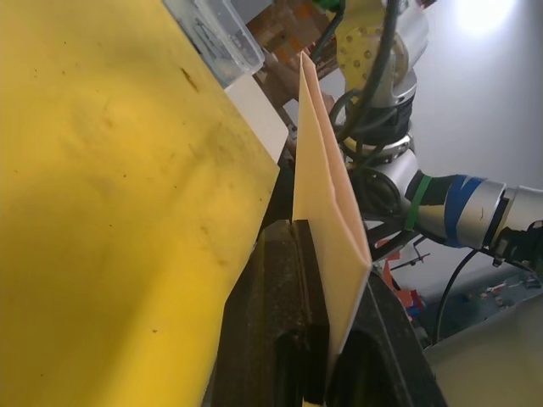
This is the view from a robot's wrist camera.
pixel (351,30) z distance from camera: 10.5 in
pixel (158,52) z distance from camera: 13.3 in
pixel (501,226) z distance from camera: 12.0 in
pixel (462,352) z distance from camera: 9.6 in
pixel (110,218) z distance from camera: 7.4 in
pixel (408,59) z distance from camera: 9.9 in
